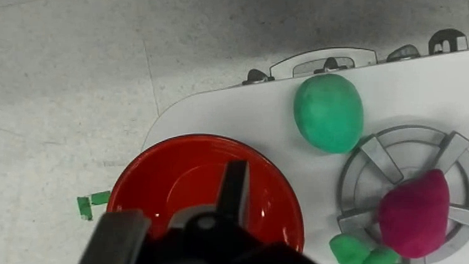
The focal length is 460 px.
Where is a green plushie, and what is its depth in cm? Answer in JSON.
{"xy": [328, 105], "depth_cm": 41.5}
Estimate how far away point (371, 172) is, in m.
0.447
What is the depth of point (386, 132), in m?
0.442
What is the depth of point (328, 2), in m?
0.854
